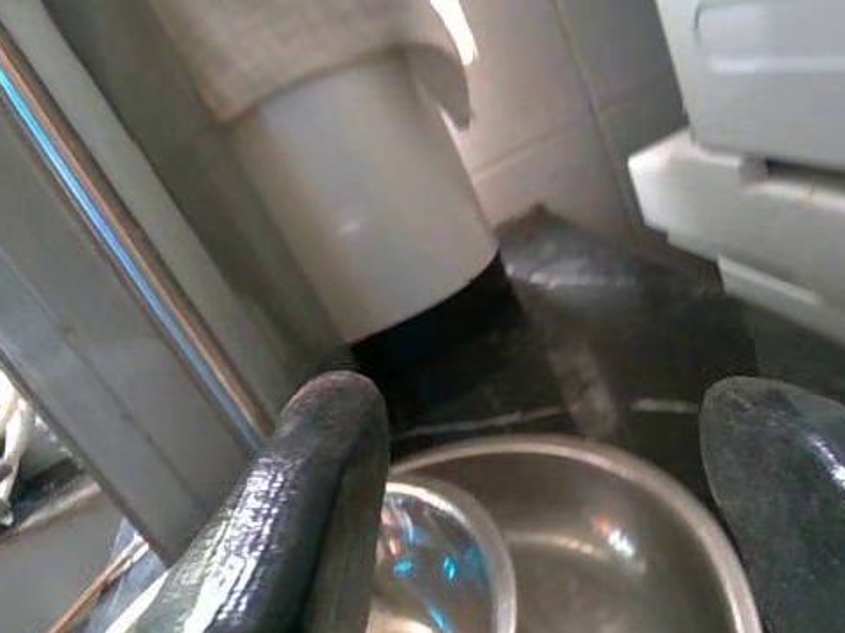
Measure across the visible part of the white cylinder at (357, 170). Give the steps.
True size ≈ 13.5 cm
Edge pixels: (312, 80), (426, 307)
Apparent size = √((426 − 312)² + (307 − 80)²) = 254 px
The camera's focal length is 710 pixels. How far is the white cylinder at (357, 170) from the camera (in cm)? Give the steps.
Distance = focal length × true size ÷ apparent size = 710 × 13.5 ÷ 254 = 37.7 cm
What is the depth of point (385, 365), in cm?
42.0
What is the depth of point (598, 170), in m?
0.586
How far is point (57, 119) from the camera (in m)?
0.241
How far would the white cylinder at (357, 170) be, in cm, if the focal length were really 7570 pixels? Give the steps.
Distance = focal length × true size ÷ apparent size = 7570 × 13.5 ÷ 254 = 402.3 cm
